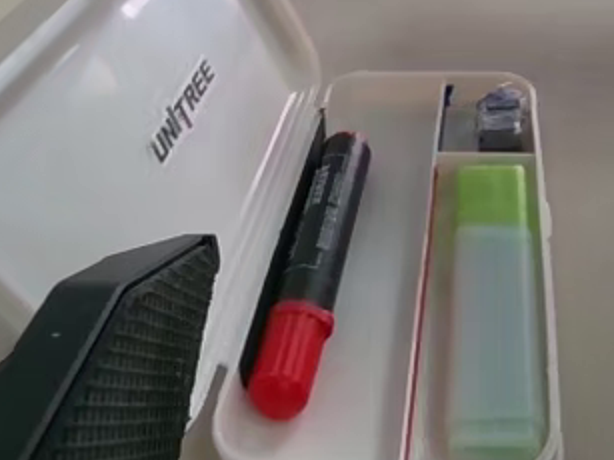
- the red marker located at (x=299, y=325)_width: 1.5 centimetres.
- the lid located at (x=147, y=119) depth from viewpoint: 21.4 centimetres.
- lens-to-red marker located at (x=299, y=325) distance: 21.8 centimetres.
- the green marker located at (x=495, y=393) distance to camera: 20.5 centimetres.
